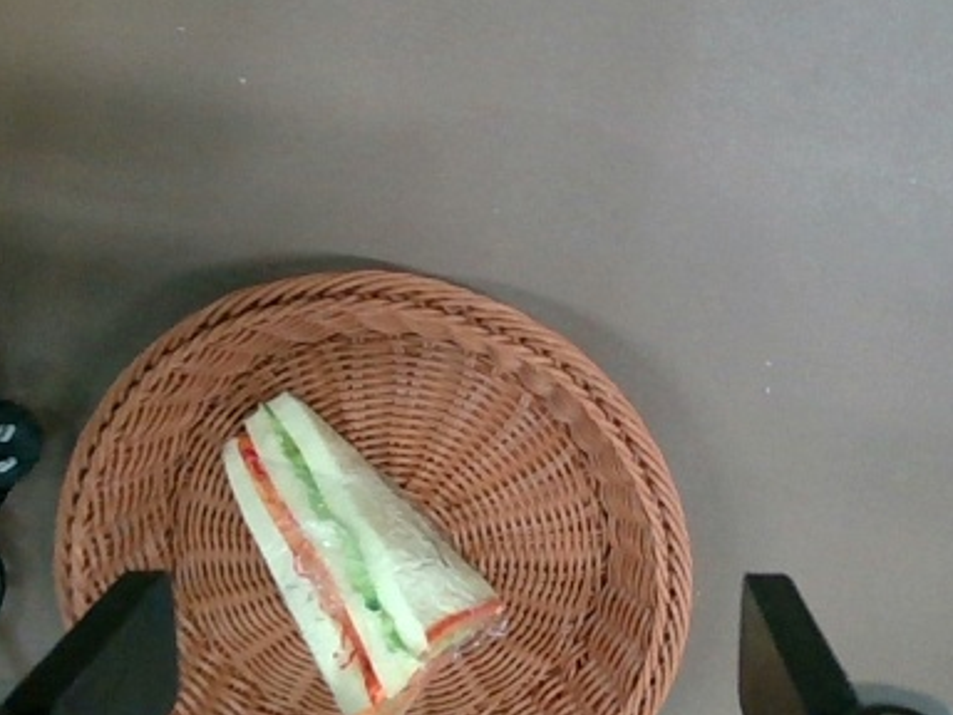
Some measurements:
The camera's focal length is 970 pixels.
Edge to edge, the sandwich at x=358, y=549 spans 7.0 centimeters.
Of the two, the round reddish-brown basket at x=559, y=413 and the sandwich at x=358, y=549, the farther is the round reddish-brown basket.
